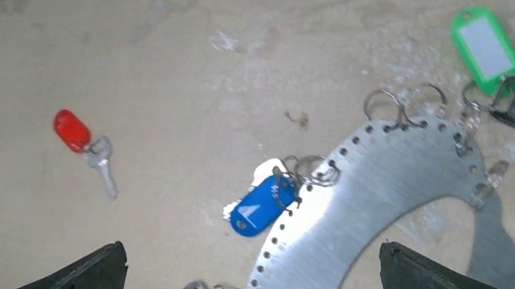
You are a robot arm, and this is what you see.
Which lateral direction should the end effector move to get clear of the silver perforated plate located at 403,170?

Left

Seen in the photo, is the blue key located at 258,210 positioned left or right of the silver perforated plate located at 403,170?

Left

which way from the jaws is the red-tagged key located at 73,132 in the image, right or left?

Left

Does the blue key located at 258,210 need to move down or up in the image so that it reaches the red-tagged key located at 73,132?

Up

If someone dragged the silver perforated plate located at 403,170 to the red-tagged key located at 73,132, would that drag bring the object closer to the camera or farther from it?

Farther

